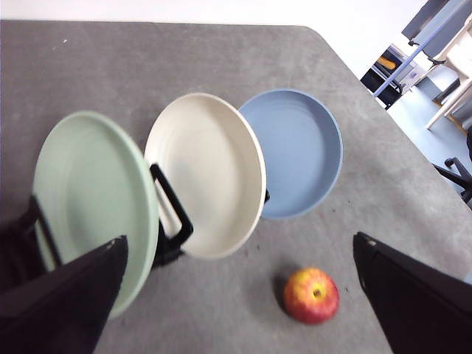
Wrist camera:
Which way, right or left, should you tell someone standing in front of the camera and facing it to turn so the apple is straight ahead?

left

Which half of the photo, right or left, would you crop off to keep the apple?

left

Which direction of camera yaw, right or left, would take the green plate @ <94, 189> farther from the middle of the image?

right

